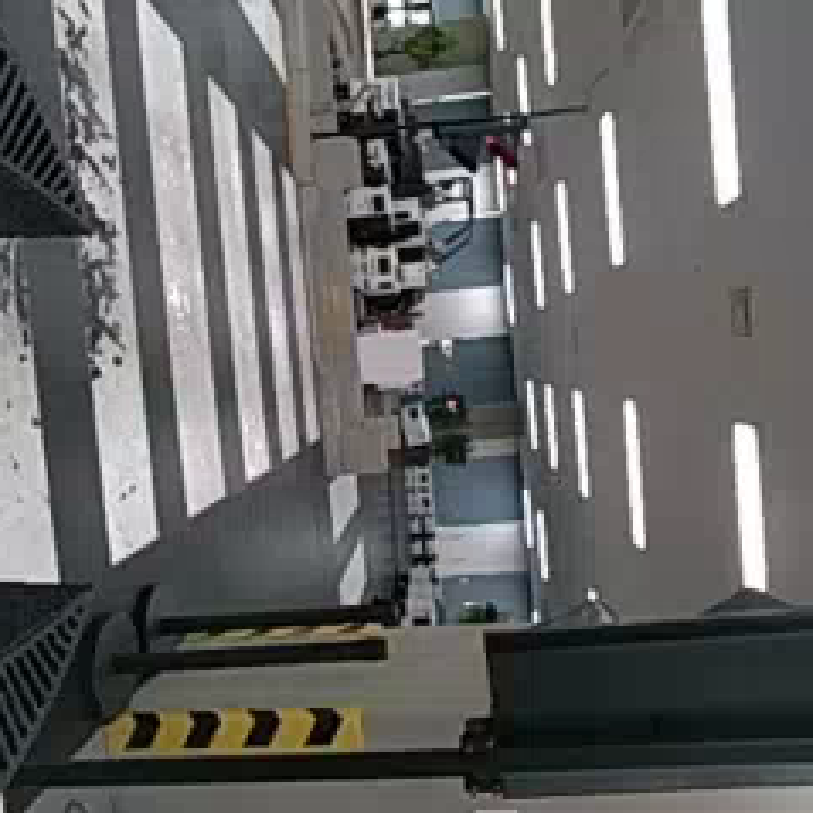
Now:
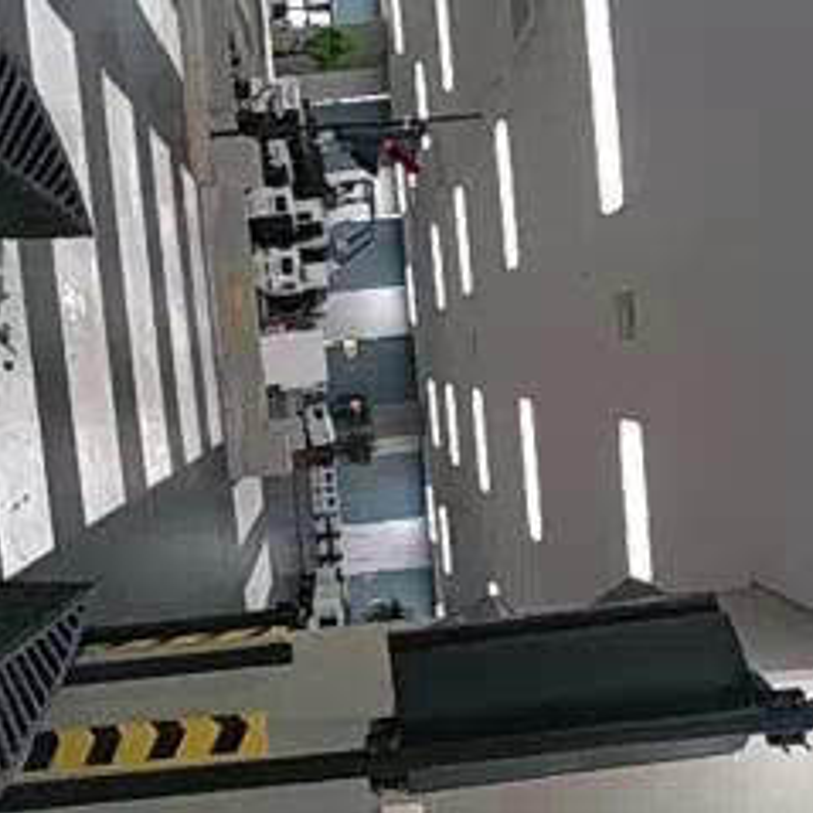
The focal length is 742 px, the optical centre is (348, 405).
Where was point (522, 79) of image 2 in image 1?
[631, 69]
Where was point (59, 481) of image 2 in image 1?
[163, 473]
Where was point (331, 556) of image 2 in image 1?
[425, 556]
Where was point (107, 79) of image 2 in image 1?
[212, 86]
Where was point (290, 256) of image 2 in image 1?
[387, 256]
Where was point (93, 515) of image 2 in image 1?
[195, 507]
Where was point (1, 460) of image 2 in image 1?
[110, 452]
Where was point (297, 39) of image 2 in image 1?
[397, 38]
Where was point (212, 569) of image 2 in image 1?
[307, 564]
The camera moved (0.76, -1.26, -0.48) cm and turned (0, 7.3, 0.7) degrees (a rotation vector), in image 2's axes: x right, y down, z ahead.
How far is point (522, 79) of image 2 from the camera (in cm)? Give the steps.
Match in image 1: (631, 69)
Lens distortion: small
Corrected for the turn = (631, 69) rotated by (0, -7.3, -0.7) degrees = (523, 79)
Shift in x = 523 - 522 = 1 px, too small to triangulate
Depth ≈ 558.2 cm
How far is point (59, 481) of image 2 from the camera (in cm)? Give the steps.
Match in image 1: (163, 473)
Lens distortion: small
Corrected for the turn = (163, 473) rotated by (0, -7.3, -0.7) degrees = (60, 479)
Shift in y = 479 - 481 = -2 px, too small to triangulate
Depth ≈ 281.3 cm
